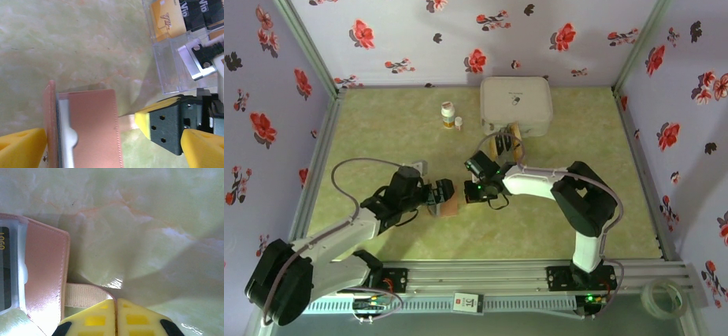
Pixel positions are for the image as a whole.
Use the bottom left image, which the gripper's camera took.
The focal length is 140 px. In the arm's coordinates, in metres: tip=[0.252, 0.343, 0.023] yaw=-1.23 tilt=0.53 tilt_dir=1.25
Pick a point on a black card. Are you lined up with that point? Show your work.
Black card: at (5, 269)
Going straight down, the gripper lands at: (120, 299)
Error right in the picture ≈ -0.101 m
Error up in the picture ≈ 0.021 m
Picture right, in the arm's axes = (cos(yaw), sin(yaw)) = (cos(-1.23), sin(-1.23)) = (0.334, -0.942)
Picture up, in the arm's axes = (-sin(yaw), cos(yaw)) = (0.942, 0.334)
Move = error right × picture right + error up × picture up = -0.101 × (0.334, -0.942) + 0.021 × (0.942, 0.334) = (-0.014, 0.102) m
Target = tip + move = (0.252, 0.343) + (-0.014, 0.102) = (0.238, 0.445) m
Length of the move = √((-0.014)² + 0.102²) = 0.103 m
Lined up (within 0.02 m)? 0.103 ≥ 0.02, so no
